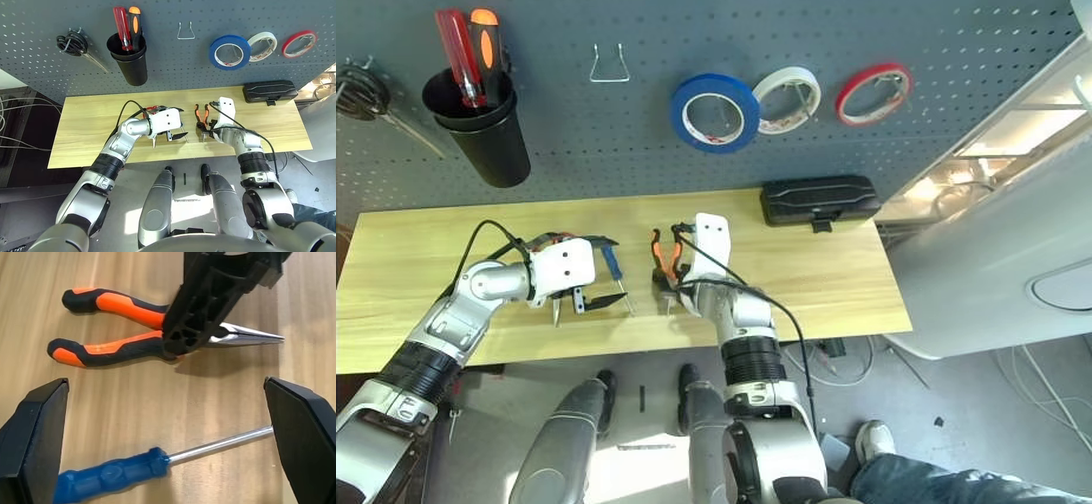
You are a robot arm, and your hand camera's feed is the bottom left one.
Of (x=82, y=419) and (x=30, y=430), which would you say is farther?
(x=82, y=419)

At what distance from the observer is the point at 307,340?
23.7 centimetres

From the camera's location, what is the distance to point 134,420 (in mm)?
232

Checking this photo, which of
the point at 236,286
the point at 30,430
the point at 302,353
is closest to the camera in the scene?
the point at 30,430

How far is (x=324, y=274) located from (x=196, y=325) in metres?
0.123

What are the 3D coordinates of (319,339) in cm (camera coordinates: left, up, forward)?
(-10.1, 2.5, 23.7)

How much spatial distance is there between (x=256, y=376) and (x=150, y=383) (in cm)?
7.0

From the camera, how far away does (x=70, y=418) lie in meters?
0.242

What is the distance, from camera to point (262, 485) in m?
0.199

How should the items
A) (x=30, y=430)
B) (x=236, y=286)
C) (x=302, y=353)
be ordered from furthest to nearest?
1. (x=302, y=353)
2. (x=236, y=286)
3. (x=30, y=430)

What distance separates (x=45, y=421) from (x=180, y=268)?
20.5 centimetres

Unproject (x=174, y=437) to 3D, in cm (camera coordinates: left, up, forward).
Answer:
(-0.4, -3.8, 22.2)

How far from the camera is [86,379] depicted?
251mm

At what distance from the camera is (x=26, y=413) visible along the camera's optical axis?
97 mm

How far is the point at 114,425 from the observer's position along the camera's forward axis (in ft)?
0.768

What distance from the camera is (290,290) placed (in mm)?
255

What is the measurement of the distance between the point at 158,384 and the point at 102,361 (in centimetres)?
4.4

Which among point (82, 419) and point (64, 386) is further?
point (82, 419)

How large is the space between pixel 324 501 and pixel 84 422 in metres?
0.178

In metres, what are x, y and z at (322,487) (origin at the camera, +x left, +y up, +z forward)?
(-0.040, -0.029, 0.092)

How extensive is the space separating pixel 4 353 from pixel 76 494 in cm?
13.2

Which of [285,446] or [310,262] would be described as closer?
[285,446]

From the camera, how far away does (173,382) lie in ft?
0.779
